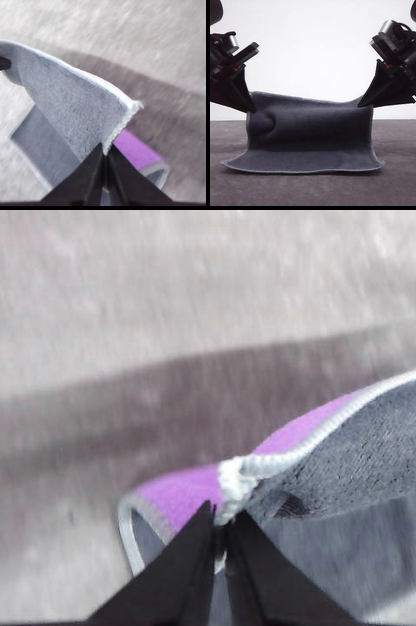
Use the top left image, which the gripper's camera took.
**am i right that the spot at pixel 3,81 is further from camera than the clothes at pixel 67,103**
Yes

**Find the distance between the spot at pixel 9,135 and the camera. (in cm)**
31.5 centimetres

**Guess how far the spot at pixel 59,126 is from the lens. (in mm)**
202 millimetres

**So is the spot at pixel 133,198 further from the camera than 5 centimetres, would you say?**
Yes

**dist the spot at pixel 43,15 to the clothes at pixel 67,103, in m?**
0.317 metres

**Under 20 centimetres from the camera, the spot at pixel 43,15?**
No

